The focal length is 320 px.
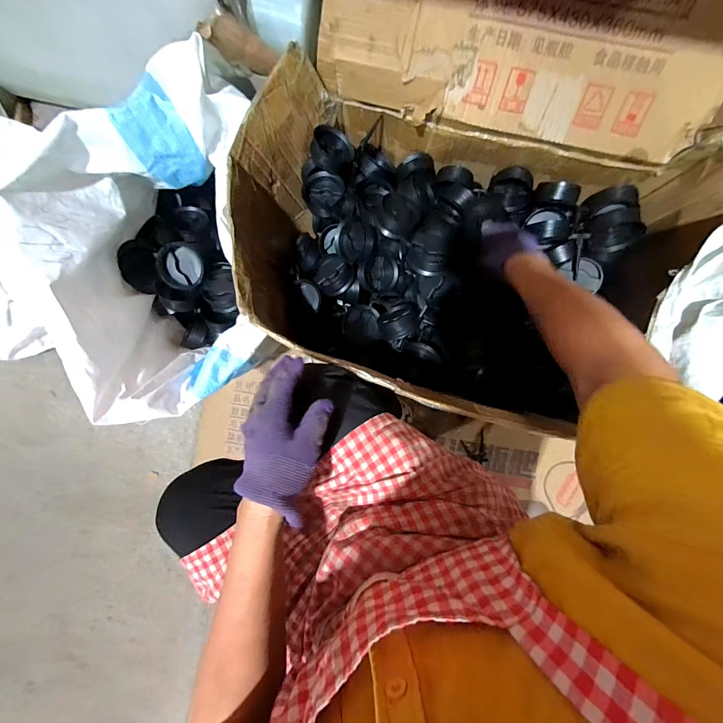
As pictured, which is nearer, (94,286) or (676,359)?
(676,359)

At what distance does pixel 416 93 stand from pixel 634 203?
1.301 ft

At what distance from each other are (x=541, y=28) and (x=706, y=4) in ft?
0.601

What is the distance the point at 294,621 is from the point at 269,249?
21.34 inches

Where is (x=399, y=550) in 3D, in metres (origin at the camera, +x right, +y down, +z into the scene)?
(0.039, 0.192, 0.326)

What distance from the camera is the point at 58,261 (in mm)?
437

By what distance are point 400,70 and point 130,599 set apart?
4.389ft

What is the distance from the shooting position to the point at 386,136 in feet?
1.877

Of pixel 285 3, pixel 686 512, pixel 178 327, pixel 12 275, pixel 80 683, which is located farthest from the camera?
pixel 80 683

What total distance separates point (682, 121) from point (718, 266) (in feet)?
0.802

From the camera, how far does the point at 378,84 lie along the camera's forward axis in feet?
1.586

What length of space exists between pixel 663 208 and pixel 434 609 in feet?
2.125

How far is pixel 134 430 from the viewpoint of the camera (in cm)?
81.4

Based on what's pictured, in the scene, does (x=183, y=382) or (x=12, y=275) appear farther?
(x=12, y=275)

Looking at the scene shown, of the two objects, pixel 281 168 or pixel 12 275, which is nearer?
pixel 281 168

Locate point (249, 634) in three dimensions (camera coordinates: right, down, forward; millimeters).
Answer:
(-93, 228, 267)

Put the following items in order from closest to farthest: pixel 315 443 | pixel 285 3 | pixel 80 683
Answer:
pixel 315 443
pixel 285 3
pixel 80 683

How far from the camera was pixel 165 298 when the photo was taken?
56.7cm

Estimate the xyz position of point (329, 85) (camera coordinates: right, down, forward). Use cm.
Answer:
(-5.1, -43.4, 50.3)

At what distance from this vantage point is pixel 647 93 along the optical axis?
0.439 m

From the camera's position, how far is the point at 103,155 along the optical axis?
1.539 ft

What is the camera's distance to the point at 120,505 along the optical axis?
86.9 cm

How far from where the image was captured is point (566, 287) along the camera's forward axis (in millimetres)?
330
